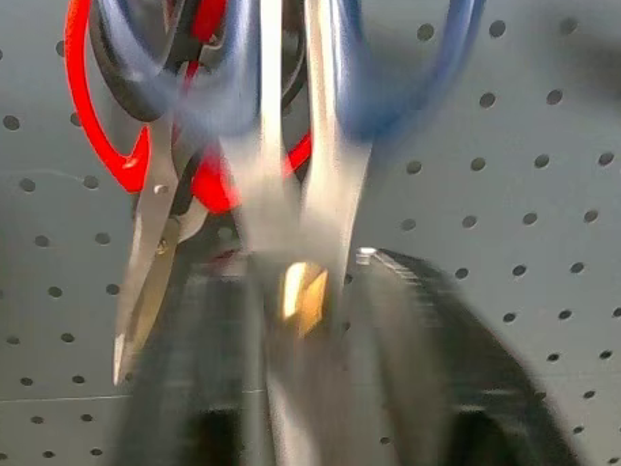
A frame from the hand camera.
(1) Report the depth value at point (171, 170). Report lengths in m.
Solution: 0.19 metres.
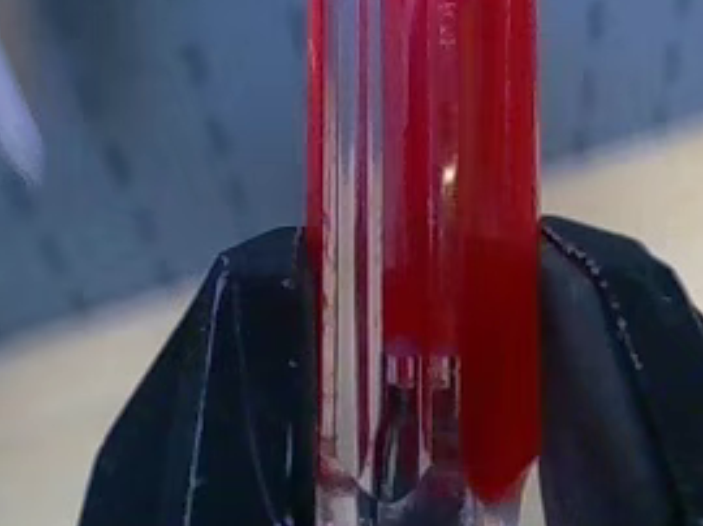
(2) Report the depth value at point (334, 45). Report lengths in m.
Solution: 0.10 metres.
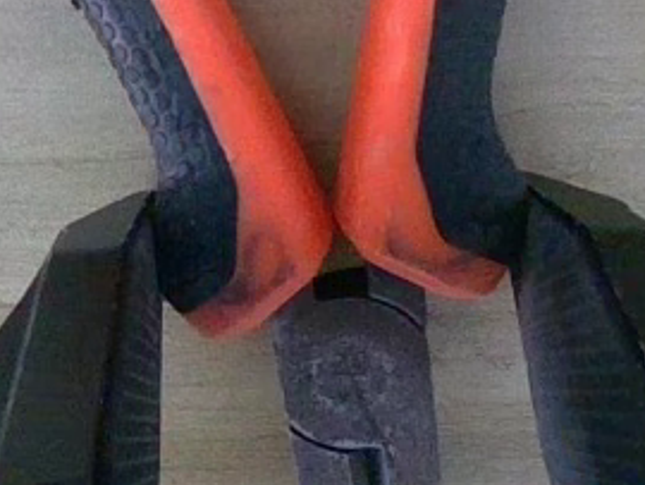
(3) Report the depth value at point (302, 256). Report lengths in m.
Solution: 0.09 metres.
